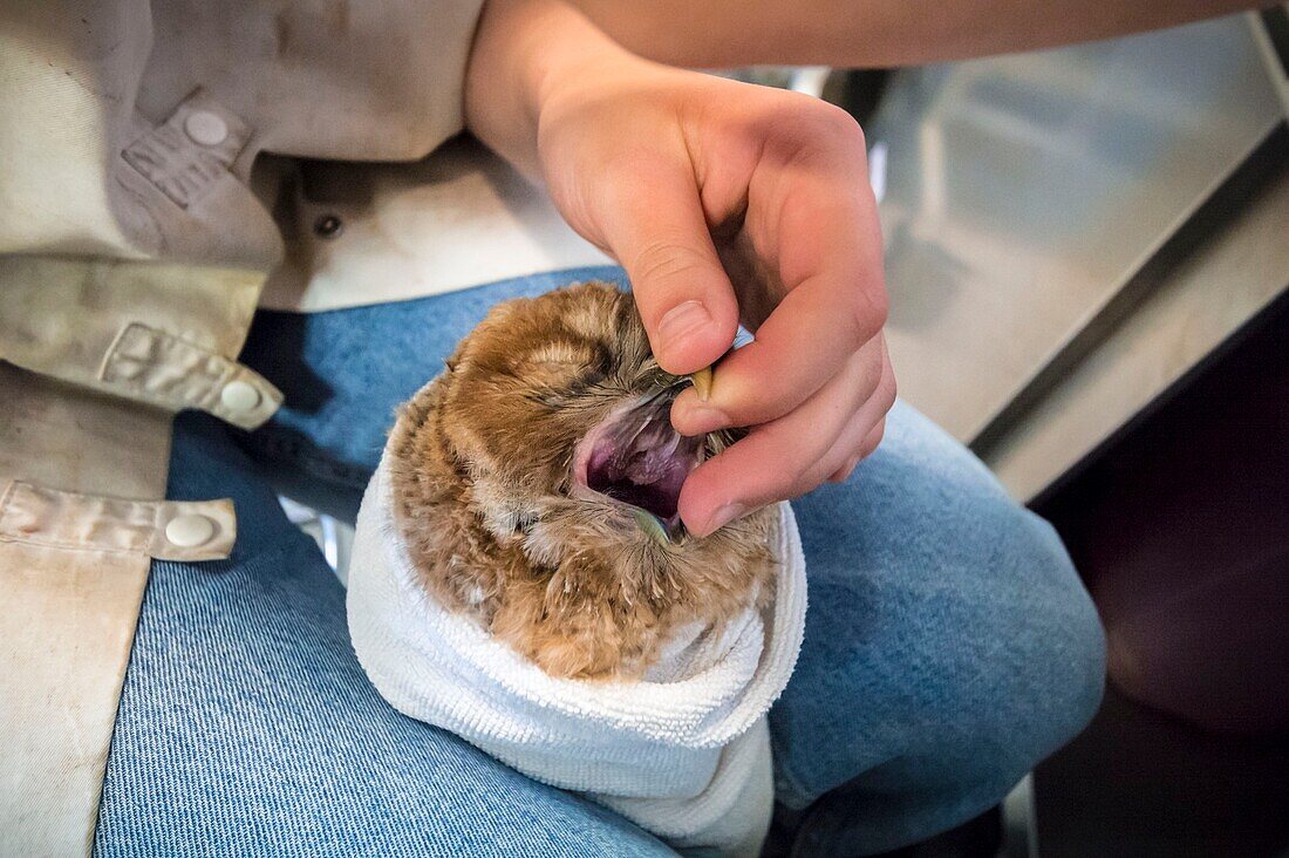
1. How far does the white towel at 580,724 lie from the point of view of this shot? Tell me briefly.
The white towel at 580,724 sits 28 centimetres from the camera.
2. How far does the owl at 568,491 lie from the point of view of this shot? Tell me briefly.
The owl at 568,491 sits 28 centimetres from the camera.
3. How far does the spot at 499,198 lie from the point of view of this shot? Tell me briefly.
The spot at 499,198 sits 42 centimetres from the camera.
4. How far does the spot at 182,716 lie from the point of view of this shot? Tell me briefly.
The spot at 182,716 sits 28 centimetres from the camera.
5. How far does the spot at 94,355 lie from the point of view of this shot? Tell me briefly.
The spot at 94,355 sits 32 centimetres from the camera.
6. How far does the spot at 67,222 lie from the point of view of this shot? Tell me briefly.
The spot at 67,222 sits 30 centimetres from the camera.
